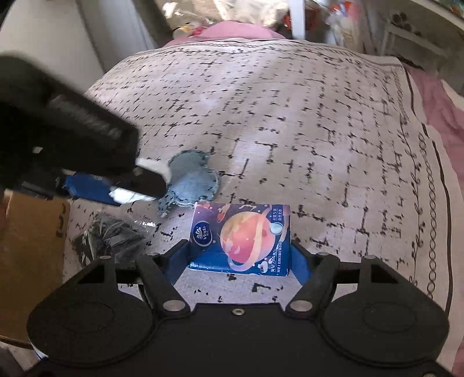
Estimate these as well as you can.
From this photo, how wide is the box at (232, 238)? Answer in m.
0.043
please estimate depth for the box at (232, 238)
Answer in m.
0.129
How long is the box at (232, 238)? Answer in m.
0.062
